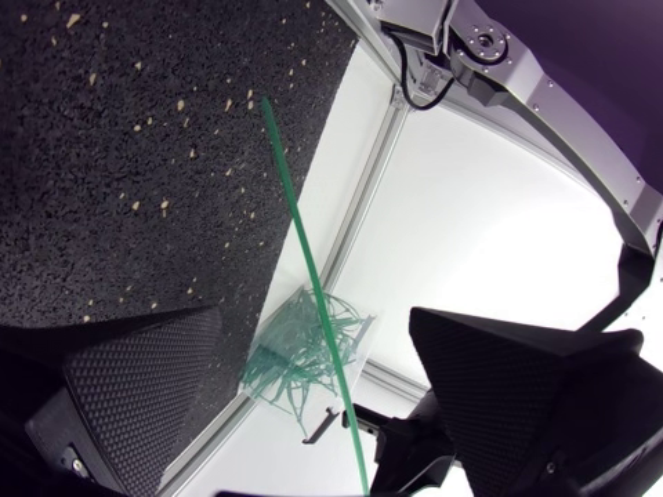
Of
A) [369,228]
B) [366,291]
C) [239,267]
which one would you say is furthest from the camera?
[366,291]

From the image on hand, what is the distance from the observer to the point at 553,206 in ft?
1.90

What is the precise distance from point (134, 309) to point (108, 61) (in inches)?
5.87

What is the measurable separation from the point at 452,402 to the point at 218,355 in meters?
0.33

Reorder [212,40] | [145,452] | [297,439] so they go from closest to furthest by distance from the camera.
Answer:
[145,452] < [212,40] < [297,439]

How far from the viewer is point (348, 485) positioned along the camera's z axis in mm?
540

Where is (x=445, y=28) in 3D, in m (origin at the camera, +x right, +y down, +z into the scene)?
(0.102, -0.190, 0.212)

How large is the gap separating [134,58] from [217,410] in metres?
0.52

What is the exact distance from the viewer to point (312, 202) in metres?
0.44

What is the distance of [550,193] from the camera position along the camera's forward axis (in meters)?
0.57

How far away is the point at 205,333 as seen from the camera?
9.6cm

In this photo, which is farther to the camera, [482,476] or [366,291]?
[366,291]

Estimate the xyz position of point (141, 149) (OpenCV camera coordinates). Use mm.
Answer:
(-90, -46, 124)

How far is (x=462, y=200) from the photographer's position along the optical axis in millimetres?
653

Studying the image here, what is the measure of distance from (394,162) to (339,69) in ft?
1.40

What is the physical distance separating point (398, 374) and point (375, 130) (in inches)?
25.76

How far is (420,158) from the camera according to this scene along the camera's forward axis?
656 millimetres

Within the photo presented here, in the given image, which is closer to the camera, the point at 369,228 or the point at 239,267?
the point at 239,267

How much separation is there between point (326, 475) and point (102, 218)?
671 millimetres

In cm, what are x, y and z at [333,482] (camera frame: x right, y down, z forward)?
(1.0, 50.5, 53.8)

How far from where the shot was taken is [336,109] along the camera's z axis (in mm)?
355

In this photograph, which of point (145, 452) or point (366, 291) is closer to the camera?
point (145, 452)

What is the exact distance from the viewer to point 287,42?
0.18m
